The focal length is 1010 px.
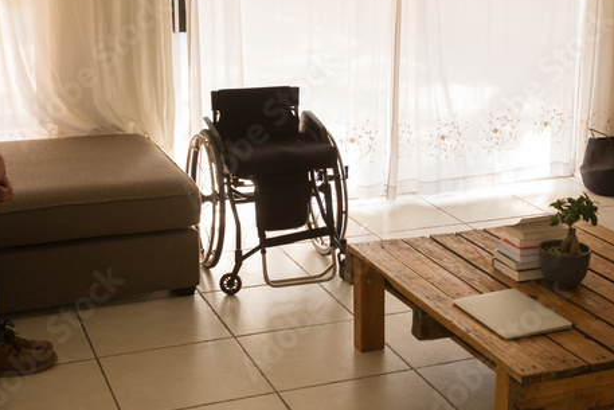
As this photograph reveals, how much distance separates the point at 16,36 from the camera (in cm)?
441

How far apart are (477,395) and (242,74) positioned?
2.16 metres

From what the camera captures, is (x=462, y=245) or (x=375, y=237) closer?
(x=462, y=245)

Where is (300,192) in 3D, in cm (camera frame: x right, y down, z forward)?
(-2, -5, 404)

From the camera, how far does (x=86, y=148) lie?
428cm

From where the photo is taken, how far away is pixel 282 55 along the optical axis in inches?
188

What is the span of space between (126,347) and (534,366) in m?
1.55

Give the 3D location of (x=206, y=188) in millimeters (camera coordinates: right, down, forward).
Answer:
(-479, -80, 4916)

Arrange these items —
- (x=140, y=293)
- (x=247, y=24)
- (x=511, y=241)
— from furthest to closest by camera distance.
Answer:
1. (x=247, y=24)
2. (x=140, y=293)
3. (x=511, y=241)

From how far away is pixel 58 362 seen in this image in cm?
341

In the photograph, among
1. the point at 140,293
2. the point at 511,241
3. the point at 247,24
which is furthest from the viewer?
the point at 247,24

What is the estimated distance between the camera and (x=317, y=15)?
478 cm

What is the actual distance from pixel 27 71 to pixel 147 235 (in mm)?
1113

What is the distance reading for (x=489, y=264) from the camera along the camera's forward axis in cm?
322

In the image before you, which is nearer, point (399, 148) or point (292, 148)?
point (292, 148)

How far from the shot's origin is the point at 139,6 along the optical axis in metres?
4.53

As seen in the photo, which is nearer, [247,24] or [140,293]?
[140,293]

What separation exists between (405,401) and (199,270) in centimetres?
118

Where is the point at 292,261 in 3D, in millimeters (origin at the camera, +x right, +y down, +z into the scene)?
(-60, 236, 4338)

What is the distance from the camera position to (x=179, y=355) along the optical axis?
3.46 m

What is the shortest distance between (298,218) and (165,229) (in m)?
0.54

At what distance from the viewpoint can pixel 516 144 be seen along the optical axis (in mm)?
5277

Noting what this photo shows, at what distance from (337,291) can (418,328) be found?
967 mm
